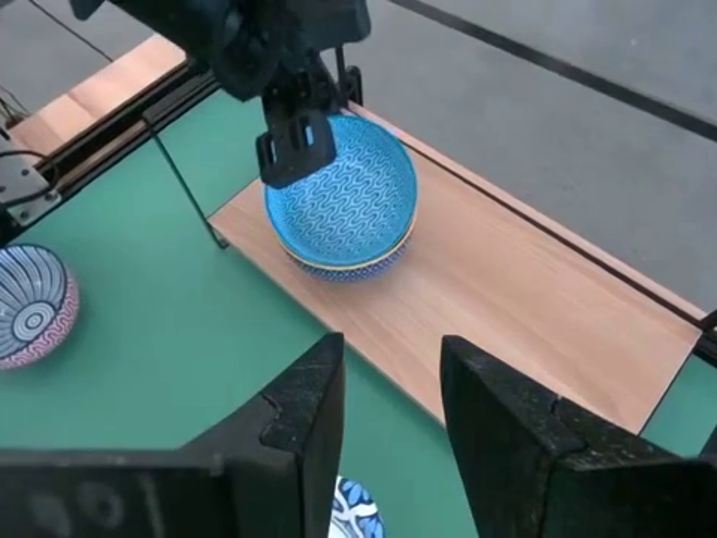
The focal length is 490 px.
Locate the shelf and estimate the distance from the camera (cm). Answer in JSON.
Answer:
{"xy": [523, 301], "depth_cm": 41.9}

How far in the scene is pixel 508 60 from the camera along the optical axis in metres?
1.80

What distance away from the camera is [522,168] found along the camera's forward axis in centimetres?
154.6

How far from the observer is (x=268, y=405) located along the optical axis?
7.1 centimetres

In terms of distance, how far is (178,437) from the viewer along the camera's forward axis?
415 mm

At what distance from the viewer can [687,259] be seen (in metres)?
1.35

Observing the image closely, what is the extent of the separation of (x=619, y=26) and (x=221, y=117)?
186.5 centimetres

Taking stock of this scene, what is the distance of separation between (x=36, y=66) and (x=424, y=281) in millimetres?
2051

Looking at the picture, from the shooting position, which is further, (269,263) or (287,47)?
(269,263)

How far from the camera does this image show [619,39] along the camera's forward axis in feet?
5.94

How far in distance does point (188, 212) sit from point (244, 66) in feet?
0.87

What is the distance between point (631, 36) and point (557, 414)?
2197 mm

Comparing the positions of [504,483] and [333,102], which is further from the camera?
[333,102]

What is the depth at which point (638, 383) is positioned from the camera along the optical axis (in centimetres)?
37.7

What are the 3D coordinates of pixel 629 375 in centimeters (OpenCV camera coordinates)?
(21.2, 8.4, 38.0)

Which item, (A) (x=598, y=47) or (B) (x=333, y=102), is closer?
(B) (x=333, y=102)

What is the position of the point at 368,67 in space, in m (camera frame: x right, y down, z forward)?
(0.035, -0.757, 1.826)

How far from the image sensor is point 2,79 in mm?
1784
